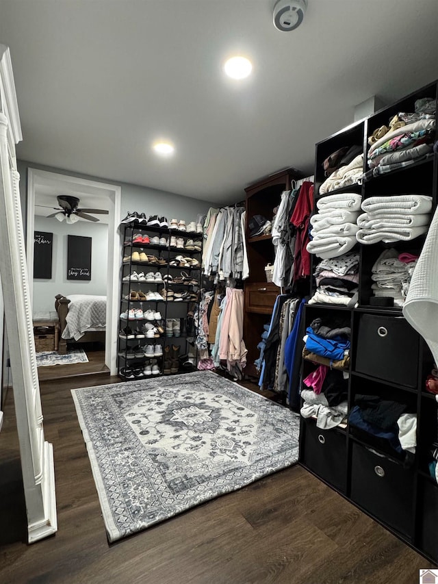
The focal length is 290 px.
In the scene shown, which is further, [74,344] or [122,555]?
[74,344]

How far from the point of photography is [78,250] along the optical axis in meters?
6.35

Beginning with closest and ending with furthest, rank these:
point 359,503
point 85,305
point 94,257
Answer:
point 359,503 → point 85,305 → point 94,257

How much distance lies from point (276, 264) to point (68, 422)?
2315mm

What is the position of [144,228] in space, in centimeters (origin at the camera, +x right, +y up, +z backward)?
(-93, 80, -364)

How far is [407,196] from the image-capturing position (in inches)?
54.2

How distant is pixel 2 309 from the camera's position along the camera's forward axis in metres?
2.38

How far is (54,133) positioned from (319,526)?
3.36 meters

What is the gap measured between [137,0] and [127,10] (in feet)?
0.27

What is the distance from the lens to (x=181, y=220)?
13.1ft

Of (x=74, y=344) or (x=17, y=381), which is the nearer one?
(x=17, y=381)

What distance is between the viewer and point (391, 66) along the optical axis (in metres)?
1.65

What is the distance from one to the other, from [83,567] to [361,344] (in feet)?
5.26

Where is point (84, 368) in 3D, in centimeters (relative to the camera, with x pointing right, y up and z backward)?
(-181, -103, -393)

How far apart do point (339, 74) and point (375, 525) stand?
2449 mm

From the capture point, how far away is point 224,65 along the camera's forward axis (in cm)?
169

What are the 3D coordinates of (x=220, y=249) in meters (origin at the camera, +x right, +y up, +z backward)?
(0.02, 0.55, -3.78)

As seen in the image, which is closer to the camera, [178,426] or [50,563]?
[50,563]

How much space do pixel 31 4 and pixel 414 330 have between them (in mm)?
2343

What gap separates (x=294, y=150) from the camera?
8.93 ft

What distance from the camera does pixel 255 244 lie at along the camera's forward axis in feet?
11.7

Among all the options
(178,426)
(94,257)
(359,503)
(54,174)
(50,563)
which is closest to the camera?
(50,563)

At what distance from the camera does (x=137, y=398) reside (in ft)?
9.61
